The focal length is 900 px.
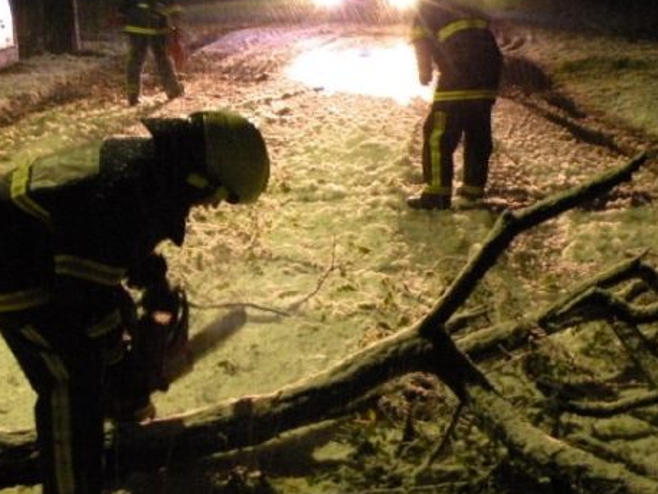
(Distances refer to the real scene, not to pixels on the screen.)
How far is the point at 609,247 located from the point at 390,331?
2.07 m

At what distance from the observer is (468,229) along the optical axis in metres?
6.46

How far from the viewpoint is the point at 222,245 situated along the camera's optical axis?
5.99 meters

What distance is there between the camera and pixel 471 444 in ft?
12.5

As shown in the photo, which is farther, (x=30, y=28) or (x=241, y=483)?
(x=30, y=28)

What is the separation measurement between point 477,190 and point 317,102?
12.5 ft

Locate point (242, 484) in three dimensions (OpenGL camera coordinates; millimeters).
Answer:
(-335, -920, -3441)

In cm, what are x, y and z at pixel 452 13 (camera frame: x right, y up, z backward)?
(91, 172, -687)

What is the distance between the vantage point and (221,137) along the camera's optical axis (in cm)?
308

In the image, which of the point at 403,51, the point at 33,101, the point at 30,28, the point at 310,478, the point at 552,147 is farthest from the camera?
the point at 30,28

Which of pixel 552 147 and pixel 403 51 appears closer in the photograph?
pixel 552 147

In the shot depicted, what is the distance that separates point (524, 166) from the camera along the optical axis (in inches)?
318

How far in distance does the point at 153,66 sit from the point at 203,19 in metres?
6.26

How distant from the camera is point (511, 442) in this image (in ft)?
10.7

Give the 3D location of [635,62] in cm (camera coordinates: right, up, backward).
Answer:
(398, 239, -1221)

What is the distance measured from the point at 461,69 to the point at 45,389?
457 centimetres

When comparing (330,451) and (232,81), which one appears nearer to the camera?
(330,451)

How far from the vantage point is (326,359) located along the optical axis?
178 inches

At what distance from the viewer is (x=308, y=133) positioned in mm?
9016

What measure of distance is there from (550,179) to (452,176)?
1086 millimetres

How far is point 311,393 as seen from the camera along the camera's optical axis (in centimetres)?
354

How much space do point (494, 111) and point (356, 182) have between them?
10.8 ft

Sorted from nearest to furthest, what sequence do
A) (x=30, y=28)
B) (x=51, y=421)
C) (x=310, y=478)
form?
1. (x=51, y=421)
2. (x=310, y=478)
3. (x=30, y=28)
